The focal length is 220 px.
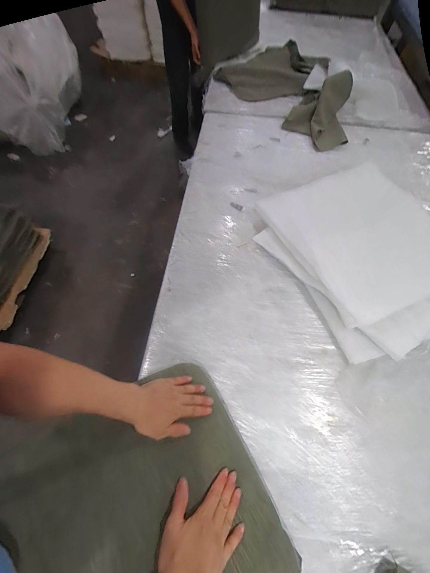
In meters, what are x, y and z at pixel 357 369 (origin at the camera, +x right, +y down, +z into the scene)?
(0.378, 0.219, 0.595)

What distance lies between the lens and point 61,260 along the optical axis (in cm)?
143.7

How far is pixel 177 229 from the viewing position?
809 mm

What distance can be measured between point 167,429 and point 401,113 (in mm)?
1565

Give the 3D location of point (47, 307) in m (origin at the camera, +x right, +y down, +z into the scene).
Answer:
(-1.020, 0.128, 1.373)

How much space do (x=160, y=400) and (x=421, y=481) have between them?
0.613 metres

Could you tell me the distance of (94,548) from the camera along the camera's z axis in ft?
1.170

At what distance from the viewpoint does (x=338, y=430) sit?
54.3 centimetres

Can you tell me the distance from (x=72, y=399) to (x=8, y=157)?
95.29 inches

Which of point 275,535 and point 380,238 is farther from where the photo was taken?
point 380,238

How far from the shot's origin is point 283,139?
0.976m

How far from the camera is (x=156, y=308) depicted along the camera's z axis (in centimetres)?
68.2

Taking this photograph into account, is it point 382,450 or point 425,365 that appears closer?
point 382,450

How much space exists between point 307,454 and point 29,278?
159.5 centimetres

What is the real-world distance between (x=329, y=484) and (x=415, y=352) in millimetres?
402

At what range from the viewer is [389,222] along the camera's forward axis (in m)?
0.679

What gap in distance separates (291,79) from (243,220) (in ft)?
2.524

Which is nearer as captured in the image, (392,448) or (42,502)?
(42,502)

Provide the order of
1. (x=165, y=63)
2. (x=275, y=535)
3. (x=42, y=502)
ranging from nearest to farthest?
(x=42, y=502), (x=275, y=535), (x=165, y=63)

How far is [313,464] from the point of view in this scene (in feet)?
1.699

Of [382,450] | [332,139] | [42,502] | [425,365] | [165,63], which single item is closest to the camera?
[42,502]

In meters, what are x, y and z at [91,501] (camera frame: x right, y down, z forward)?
(-0.213, 0.370, 0.386)

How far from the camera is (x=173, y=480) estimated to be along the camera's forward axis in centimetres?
43.0
